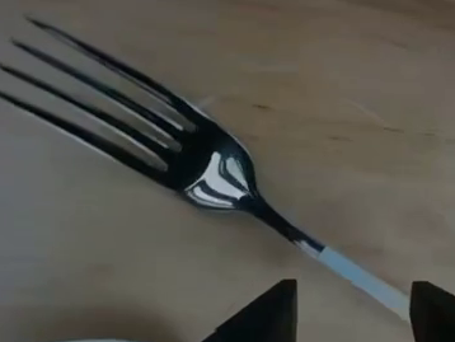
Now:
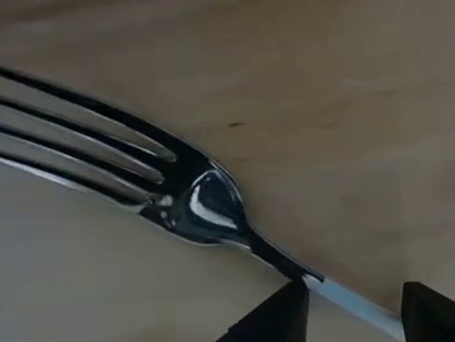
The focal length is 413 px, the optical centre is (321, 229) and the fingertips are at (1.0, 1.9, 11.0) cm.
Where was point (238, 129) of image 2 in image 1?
[256, 111]
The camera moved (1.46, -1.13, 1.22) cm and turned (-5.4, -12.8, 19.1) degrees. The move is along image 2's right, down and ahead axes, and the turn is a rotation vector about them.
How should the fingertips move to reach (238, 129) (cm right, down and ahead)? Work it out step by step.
Match in image 1: (256, 111)
Lens distortion: small
With the camera's turn undone = (256, 111) rotated by (5.4, 12.8, -19.1) degrees = (305, 84)
Disparity in x = 305 - 238 = 67 px
Pixels from centre = 305 - 321 = -16 px
Depth = (focal length * move right - pixels from centre * move ahead) / disparity = (413 * 1.46 - (-16) * 1.22) / 67 = (602.98 - (-19.52)) / 67 = 622.5 / 67 = 9.3 cm
Right of the camera = (x - centre x) * depth / focal length = (238 - 321) * 9.3 / 413 = -1.9 cm
Down from the camera = (y - centre y) * depth / focal length = (129 - 229) * 9.3 / 413 = -2.3 cm
From the fingertips = (right, down, depth) - fingertips = (-1.9, -2.3, 9.3) - (1.0, 1.9, 11.0) = (-2.9, -4.2, -1.7) cm
Between the fingers? no
